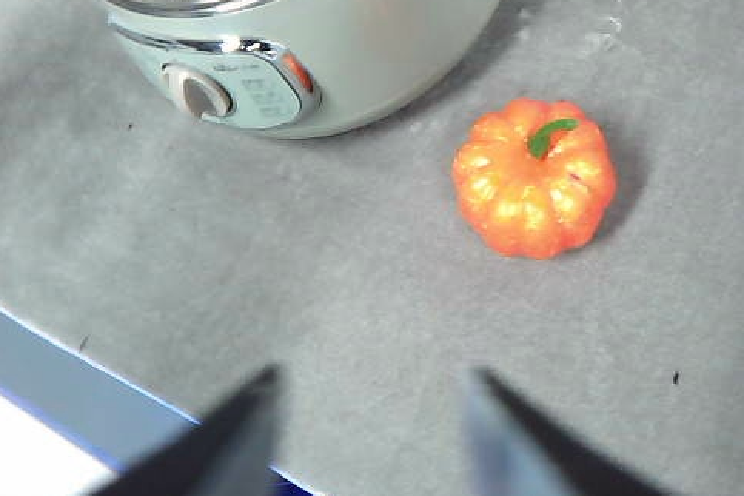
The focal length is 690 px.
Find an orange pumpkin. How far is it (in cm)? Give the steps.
Position in the image: (533, 170)
Edges: (460, 206), (608, 150)
Size in the image = √((608 - 460)² + (206 - 150)²) = 158 px
Physical size ≈ 7.7 cm
Depth = focal length · physical size / size in the image = 690 · 7.7 / 158 = 33.6 cm
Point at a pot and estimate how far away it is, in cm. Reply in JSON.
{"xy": [290, 8], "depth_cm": 32.1}
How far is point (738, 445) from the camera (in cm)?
31.3
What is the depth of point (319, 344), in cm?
39.6
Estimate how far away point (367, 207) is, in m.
0.42
